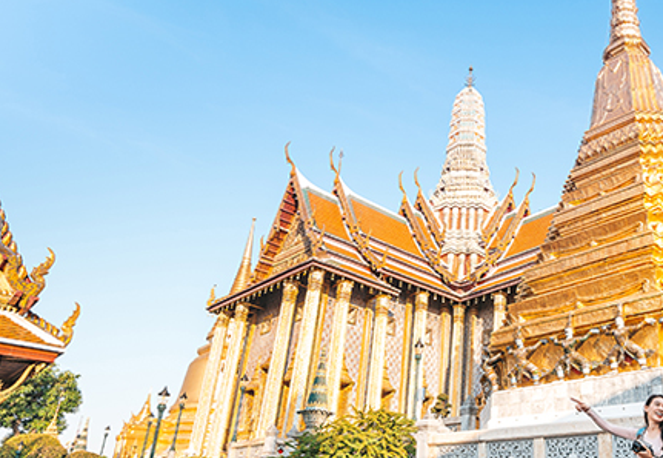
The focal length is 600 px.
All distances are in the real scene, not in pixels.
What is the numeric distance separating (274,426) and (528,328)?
8.64m

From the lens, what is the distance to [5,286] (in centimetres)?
703

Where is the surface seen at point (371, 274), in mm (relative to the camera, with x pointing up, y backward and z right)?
(-1514, -19697, 1340)

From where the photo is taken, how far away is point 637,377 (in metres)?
8.73

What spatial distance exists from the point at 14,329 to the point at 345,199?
16099 mm

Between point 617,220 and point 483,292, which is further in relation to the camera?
point 483,292

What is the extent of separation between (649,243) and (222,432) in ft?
46.8

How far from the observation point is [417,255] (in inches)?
869

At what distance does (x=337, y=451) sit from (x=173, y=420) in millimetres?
19143

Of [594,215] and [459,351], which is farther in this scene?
[459,351]

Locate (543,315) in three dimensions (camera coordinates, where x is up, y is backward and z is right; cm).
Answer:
(-166, -1107, 405)

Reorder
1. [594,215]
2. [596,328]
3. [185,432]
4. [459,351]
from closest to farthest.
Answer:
[596,328] < [594,215] < [459,351] < [185,432]

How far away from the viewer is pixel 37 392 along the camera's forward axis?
3567 cm

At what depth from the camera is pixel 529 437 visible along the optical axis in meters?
7.59

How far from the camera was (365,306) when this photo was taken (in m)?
19.7

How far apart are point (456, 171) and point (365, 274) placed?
10004mm

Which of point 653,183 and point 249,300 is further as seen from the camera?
point 249,300

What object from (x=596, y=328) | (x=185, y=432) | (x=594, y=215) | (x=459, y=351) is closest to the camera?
(x=596, y=328)

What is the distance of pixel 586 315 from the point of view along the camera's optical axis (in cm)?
999

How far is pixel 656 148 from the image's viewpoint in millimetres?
12231

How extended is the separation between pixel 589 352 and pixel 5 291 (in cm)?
866

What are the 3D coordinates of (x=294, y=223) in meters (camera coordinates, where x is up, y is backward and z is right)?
(0.15, -21.25, -1.25)

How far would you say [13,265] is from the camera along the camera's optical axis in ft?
23.6
